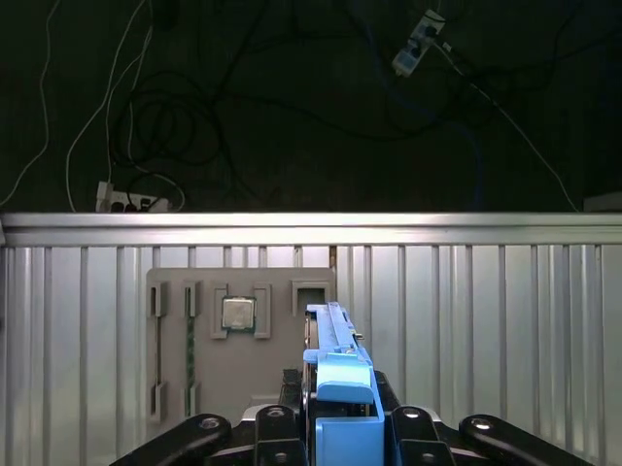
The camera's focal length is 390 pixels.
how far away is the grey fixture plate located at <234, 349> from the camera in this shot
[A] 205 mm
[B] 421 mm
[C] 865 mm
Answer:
B
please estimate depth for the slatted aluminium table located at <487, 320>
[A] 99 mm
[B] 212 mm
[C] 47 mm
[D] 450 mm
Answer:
D
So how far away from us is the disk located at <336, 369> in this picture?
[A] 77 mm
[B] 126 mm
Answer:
B
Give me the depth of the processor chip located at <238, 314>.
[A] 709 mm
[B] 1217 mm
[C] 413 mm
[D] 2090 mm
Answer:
C
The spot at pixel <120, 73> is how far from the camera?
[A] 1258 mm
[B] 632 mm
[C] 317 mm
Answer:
A
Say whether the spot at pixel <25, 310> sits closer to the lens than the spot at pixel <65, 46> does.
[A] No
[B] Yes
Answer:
B
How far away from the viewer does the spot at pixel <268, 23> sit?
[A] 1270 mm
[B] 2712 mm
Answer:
A
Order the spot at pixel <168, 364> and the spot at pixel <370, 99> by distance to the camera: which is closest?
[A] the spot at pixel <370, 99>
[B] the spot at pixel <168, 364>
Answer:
B
